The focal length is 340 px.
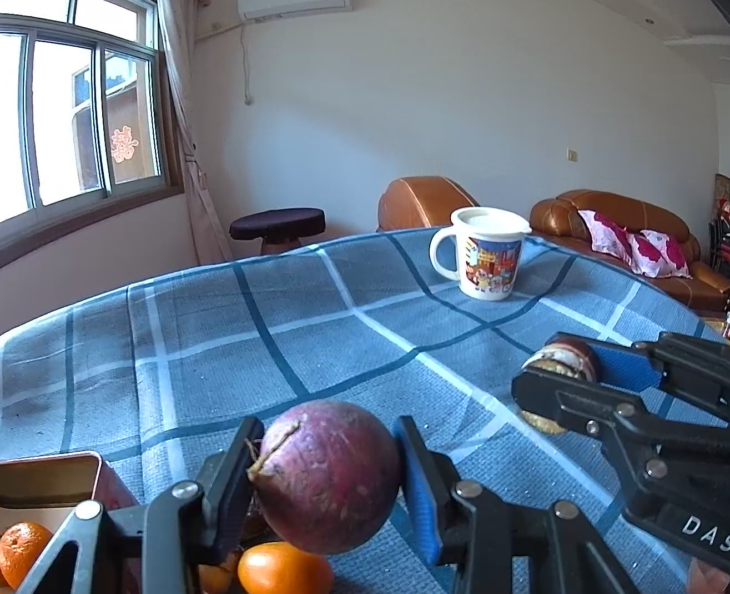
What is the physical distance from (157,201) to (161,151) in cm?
39.1

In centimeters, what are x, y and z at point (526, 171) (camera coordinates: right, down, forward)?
(126.3, -99.0, 230.2)

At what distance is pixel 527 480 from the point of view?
161 mm

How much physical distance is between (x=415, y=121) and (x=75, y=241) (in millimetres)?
2167

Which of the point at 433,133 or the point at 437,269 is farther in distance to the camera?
the point at 433,133

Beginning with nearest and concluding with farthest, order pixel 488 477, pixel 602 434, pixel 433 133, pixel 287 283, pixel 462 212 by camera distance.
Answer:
pixel 602 434 < pixel 488 477 < pixel 287 283 < pixel 462 212 < pixel 433 133

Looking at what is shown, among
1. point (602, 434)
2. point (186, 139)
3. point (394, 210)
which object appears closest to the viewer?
point (602, 434)

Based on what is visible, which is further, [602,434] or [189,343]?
[189,343]

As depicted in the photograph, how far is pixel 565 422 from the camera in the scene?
96 millimetres

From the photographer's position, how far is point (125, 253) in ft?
4.557

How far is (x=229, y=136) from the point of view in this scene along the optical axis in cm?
214.6

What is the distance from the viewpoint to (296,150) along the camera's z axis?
7.305 ft

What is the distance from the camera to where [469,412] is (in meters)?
0.219

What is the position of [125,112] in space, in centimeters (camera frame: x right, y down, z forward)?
(-135.7, -116.9, 142.9)

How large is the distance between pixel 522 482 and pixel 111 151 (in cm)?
196.7

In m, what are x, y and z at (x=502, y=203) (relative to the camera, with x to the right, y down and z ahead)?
(1.067, -0.739, 2.406)

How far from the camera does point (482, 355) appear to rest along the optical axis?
0.284m

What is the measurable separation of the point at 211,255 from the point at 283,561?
7.812 feet

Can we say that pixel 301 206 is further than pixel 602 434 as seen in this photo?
Yes

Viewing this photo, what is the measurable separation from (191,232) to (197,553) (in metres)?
2.420

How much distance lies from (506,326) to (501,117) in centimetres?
243.3

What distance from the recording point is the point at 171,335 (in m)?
0.289

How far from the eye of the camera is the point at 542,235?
2177 mm
